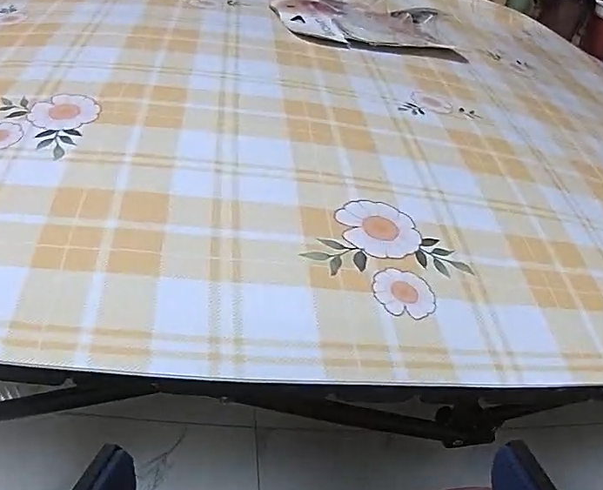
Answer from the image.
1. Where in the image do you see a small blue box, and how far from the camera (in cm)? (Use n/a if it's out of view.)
n/a
2. At which pixel can you see a yellow plaid tablecloth, and how far away, in cm? (Use n/a if it's out of view.)
(182, 211), 21 cm
3. How much is the distance from the point at (383, 479) to the point at (71, 285)? A rough figure will do. Answer in a sentence.
The straight-line distance between the point at (383, 479) and the point at (71, 285) is 60 cm.
4. How distant is the point at (425, 469) from the point at (542, 456)? A rough figure will do. Answer in a sentence.
distance from the point at (542, 456) to the point at (425, 469) is roughly 21 cm
